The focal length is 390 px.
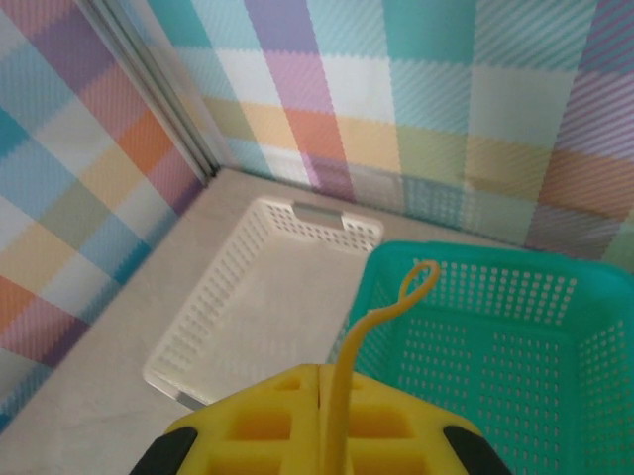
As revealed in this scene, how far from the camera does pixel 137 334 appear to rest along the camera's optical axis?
60.4 cm

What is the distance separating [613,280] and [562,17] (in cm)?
24.0

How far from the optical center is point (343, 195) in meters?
0.668

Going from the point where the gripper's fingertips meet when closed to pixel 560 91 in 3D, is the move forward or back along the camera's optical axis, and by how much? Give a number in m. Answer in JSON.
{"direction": "forward", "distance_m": 0.259}

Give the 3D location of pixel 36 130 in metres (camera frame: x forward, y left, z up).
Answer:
(0.545, 0.390, 0.154)

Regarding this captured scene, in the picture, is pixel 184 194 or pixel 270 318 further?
pixel 184 194

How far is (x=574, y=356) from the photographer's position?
0.422 meters

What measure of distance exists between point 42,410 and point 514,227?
2.381 ft

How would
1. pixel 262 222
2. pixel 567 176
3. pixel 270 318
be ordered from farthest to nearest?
pixel 262 222 > pixel 270 318 > pixel 567 176

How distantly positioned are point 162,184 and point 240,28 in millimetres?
369

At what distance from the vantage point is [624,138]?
14.00 inches

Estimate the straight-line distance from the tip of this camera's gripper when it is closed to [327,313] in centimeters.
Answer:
45.0

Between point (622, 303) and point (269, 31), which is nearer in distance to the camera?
point (622, 303)

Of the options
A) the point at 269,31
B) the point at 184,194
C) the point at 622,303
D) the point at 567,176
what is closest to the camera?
the point at 622,303

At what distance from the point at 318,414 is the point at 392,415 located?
0.56 inches

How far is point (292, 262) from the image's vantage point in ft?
1.969

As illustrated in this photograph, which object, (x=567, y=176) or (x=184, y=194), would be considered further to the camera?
(x=184, y=194)

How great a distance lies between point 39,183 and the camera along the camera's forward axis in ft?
1.857

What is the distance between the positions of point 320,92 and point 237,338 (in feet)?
1.164

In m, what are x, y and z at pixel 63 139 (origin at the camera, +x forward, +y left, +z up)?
(0.578, 0.372, 0.150)

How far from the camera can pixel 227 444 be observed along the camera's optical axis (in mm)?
60

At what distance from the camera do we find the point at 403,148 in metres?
0.511

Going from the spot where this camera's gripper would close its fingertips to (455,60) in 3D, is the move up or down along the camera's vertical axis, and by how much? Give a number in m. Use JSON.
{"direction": "up", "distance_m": 0.210}

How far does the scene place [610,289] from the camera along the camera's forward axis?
1.195ft

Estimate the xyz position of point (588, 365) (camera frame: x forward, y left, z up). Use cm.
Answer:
(39.0, -28.0, -12.9)

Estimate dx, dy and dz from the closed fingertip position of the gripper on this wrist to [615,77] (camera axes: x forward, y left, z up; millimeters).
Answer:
(228, -251, 169)

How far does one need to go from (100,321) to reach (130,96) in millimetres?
378
